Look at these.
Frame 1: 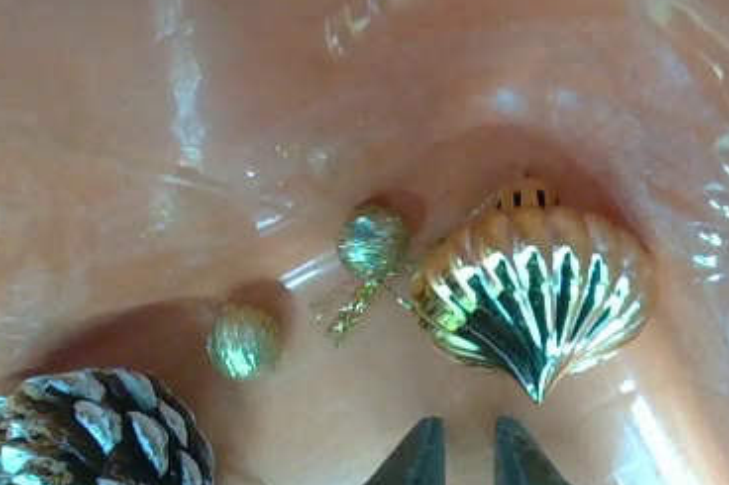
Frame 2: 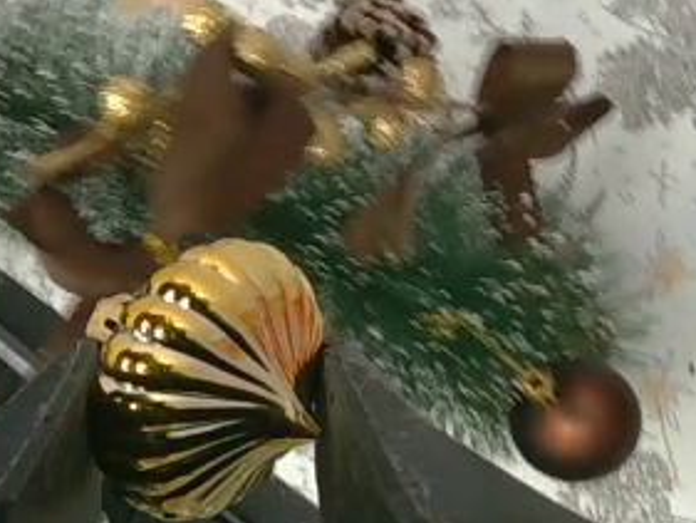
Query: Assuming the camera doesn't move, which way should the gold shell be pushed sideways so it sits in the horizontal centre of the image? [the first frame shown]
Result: left
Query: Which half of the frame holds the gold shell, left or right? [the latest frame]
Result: left
